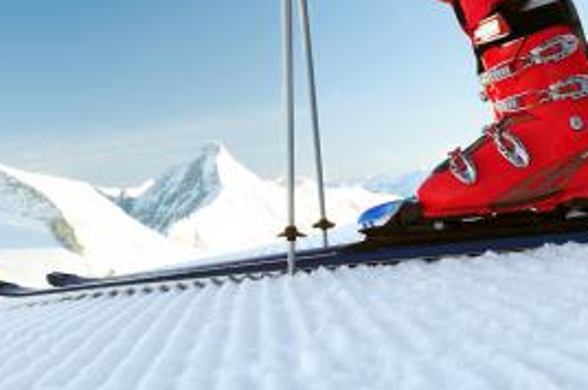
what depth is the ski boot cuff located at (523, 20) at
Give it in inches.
40.4
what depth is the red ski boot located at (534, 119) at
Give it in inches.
40.5
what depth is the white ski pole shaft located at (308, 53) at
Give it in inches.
46.5
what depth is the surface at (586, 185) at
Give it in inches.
40.3
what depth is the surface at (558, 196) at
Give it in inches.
40.4
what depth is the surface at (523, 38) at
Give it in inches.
40.4
